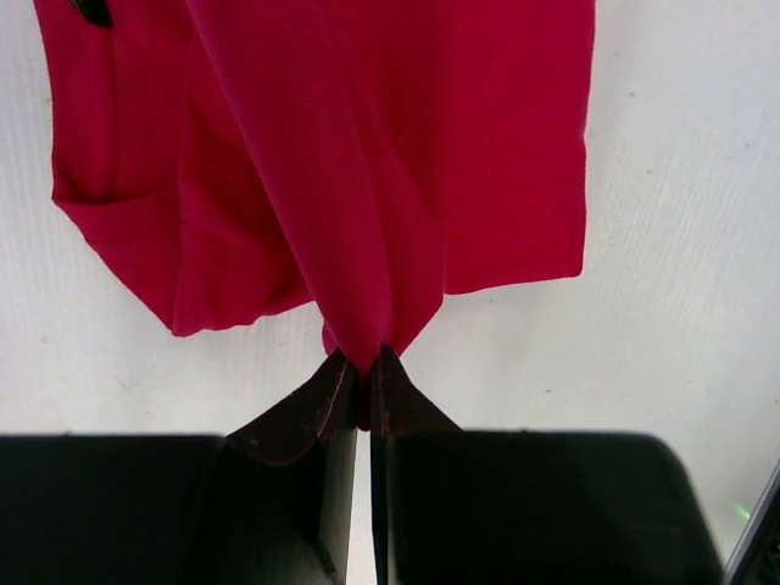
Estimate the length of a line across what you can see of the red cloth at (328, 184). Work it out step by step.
True span ≈ 22.7 cm
Edge pixels: (54, 184), (583, 184)
Span in the image = 583 − 54 = 529 px
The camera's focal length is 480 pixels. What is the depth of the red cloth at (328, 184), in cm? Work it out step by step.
Depth = focal length × true span / span in the image = 480 × 22.7 / 529 = 20.6 cm
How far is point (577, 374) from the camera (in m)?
0.28
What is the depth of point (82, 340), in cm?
22.7
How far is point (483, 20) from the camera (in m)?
0.18
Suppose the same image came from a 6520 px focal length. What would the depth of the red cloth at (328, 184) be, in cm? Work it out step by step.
Depth = focal length × true span / span in the image = 6520 × 22.7 / 529 = 279.8 cm
